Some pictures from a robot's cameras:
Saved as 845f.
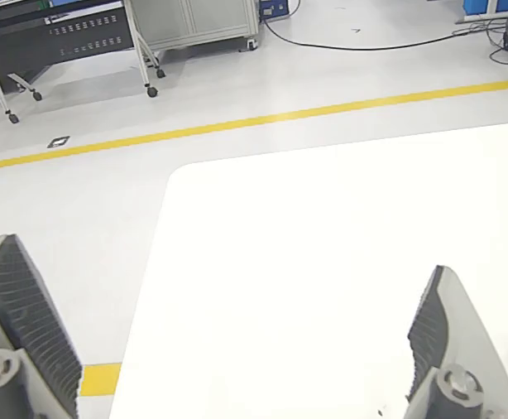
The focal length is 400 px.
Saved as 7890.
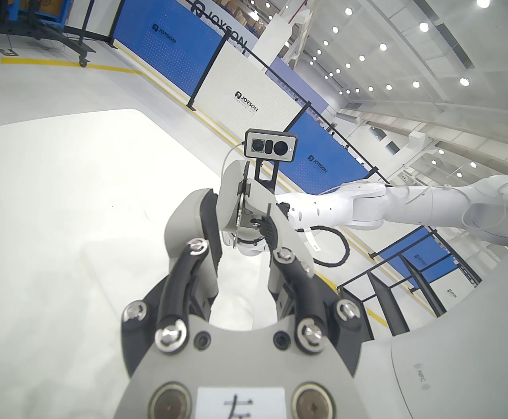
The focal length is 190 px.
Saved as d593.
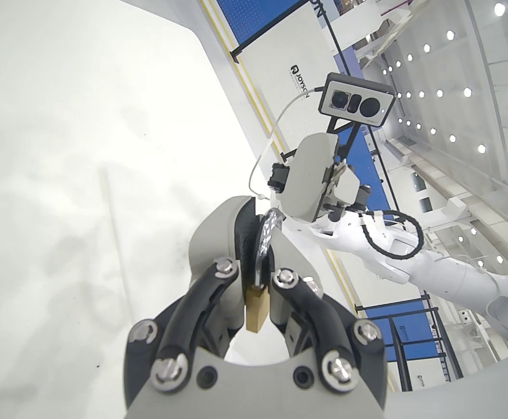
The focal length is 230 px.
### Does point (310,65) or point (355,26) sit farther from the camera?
point (355,26)

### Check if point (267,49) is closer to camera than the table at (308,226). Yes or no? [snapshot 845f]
no

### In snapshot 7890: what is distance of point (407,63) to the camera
3.88 metres

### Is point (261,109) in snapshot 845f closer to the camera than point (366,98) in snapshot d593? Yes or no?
no

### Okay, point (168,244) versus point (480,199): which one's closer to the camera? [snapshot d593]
point (168,244)

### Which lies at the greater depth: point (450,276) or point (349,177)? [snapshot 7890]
point (450,276)

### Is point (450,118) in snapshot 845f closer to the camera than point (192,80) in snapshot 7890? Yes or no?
yes

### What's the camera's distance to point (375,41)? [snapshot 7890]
4.01 metres

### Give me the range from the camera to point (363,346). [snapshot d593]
0.07 metres

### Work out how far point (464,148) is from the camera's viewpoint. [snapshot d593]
4.95 metres

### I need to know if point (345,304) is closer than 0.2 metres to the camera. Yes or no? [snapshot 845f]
no

